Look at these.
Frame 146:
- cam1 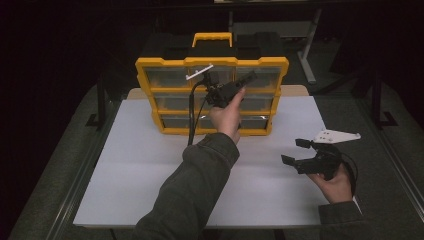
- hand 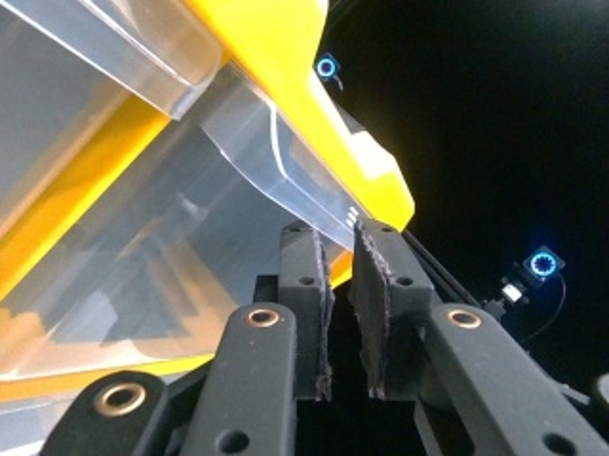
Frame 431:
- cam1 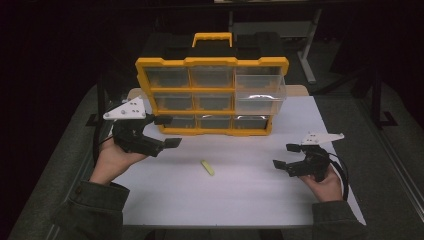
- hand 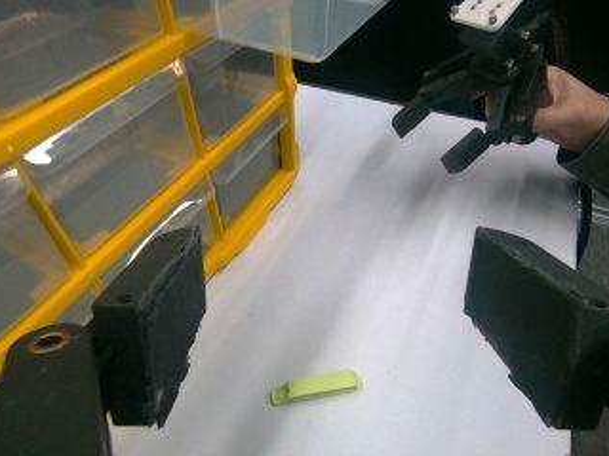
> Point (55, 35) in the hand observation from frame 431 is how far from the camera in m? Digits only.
0.194
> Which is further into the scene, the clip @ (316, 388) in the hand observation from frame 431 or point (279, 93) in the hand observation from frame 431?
point (279, 93) in the hand observation from frame 431
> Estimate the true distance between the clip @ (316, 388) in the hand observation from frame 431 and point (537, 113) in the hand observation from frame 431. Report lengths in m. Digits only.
0.304
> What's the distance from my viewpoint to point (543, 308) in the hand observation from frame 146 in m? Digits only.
0.945
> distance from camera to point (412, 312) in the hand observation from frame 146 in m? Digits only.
0.080
